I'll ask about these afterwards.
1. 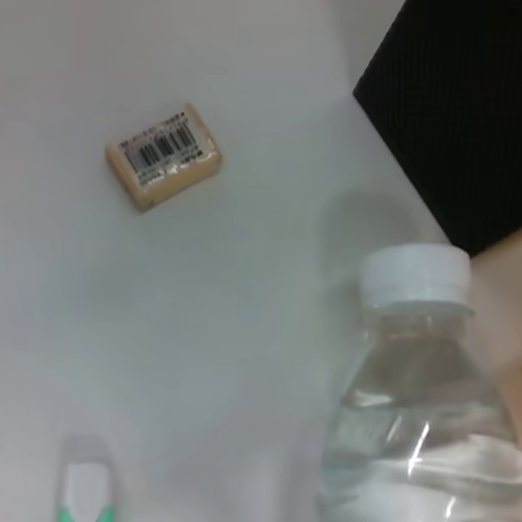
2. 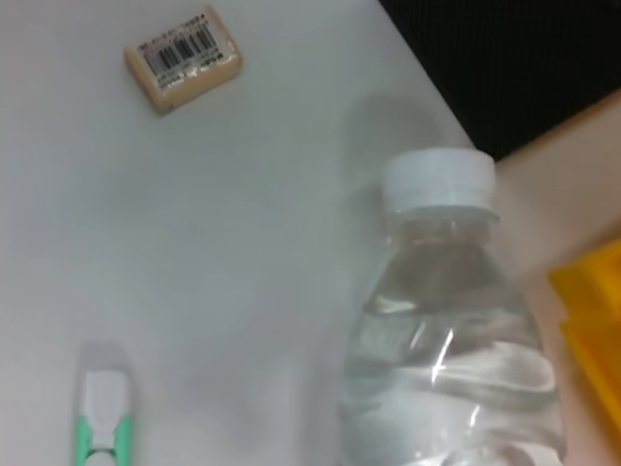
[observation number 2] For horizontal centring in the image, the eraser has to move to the right.
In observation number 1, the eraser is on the left.
